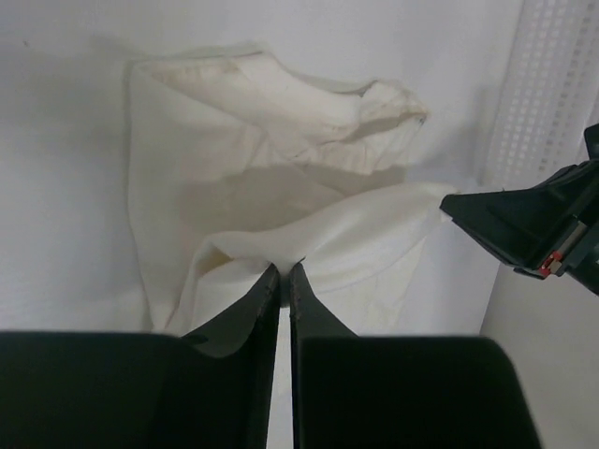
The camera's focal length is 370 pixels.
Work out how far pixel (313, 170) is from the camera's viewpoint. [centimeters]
27.6 cm
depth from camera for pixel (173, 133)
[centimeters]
19.6 cm
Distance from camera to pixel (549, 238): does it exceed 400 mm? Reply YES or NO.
NO
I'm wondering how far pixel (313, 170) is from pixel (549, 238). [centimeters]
19.0 cm
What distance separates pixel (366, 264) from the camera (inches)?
10.3 in
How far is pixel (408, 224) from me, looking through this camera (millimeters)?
287 mm
